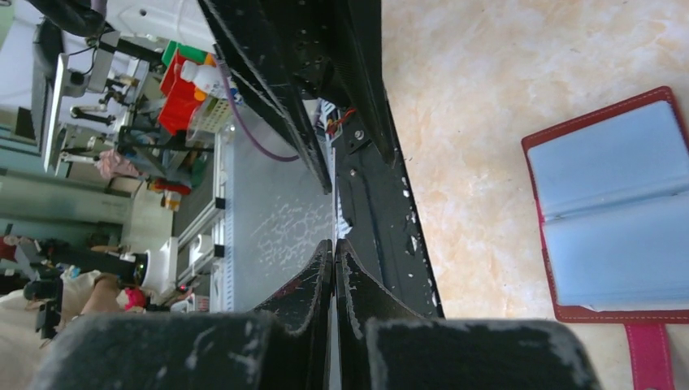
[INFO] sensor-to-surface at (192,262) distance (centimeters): 90.9
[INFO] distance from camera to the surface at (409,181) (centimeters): 42.4
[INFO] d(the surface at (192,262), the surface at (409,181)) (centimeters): 70.4
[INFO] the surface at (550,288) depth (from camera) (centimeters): 27.7
